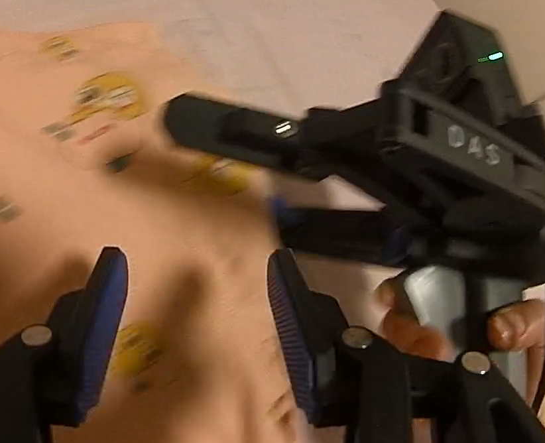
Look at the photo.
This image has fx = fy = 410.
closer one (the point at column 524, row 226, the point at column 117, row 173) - the point at column 524, row 226
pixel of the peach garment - column 16, row 175
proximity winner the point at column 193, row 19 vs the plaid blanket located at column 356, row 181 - not in this picture
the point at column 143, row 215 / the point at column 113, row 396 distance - 2.8in
